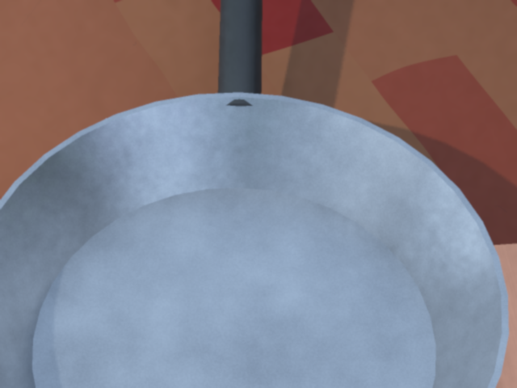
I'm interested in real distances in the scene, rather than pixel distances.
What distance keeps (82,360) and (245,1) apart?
20.6 centimetres

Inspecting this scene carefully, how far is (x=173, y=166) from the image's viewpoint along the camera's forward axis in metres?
0.69

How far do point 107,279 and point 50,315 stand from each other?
1.29 inches

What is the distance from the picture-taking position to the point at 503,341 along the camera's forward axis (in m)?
0.59

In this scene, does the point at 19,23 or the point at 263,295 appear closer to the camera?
the point at 263,295

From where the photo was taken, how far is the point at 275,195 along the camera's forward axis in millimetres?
698

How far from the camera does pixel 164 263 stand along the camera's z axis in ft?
2.20

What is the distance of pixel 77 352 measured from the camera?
63.6 cm

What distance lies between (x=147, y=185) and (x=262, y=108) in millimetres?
69

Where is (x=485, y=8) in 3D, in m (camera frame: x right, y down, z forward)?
(0.130, -0.106, 0.796)

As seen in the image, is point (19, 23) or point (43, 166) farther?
point (19, 23)

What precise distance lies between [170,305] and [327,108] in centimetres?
12.4

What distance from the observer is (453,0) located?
2.626 feet

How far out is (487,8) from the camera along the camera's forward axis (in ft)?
2.61

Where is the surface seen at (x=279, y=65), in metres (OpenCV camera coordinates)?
(0.012, -0.070, 0.764)

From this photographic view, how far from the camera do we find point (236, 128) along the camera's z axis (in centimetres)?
68.9

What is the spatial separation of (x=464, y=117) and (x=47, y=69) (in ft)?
0.75

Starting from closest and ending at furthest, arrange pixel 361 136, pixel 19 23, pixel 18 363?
pixel 18 363 < pixel 361 136 < pixel 19 23

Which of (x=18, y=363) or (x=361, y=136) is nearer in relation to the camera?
(x=18, y=363)

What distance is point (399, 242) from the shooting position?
67.2 centimetres

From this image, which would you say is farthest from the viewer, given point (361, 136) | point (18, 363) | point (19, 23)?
point (19, 23)

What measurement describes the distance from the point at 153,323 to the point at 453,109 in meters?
0.21

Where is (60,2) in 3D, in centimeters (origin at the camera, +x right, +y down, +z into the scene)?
(-11.3, -11.0, 79.4)
